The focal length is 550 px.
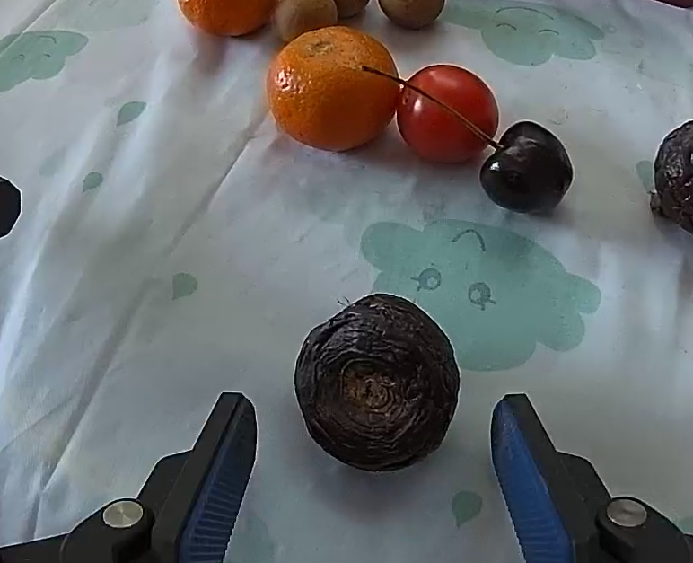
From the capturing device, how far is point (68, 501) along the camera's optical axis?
13.0cm

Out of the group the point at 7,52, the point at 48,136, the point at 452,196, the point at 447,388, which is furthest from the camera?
the point at 7,52

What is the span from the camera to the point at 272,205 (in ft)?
0.56

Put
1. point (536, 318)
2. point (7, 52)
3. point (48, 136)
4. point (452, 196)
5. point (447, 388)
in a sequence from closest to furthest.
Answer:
point (447, 388), point (536, 318), point (452, 196), point (48, 136), point (7, 52)

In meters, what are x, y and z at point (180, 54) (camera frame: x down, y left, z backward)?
(-0.093, 0.069, -0.208)

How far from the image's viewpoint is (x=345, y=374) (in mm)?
119

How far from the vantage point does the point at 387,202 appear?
0.17m

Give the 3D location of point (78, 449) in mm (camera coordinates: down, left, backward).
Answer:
(47, 75, -137)

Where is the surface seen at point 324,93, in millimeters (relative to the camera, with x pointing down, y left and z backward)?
(-54, 7, -154)

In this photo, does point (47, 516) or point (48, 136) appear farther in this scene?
point (48, 136)

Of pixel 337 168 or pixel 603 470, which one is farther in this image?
pixel 337 168

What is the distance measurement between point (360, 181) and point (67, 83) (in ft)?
0.48

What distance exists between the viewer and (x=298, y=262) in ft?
0.52

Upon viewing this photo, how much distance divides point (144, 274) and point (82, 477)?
63 millimetres

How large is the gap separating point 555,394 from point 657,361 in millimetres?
33

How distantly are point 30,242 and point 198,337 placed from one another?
79 millimetres

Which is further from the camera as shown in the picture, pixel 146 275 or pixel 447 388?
pixel 146 275

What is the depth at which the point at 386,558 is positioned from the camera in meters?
0.12

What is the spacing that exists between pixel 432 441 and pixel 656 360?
7.1 cm

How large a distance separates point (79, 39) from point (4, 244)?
115 millimetres

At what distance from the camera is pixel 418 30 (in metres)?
0.20

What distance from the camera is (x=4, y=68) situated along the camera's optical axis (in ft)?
0.74

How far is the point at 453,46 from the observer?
197mm
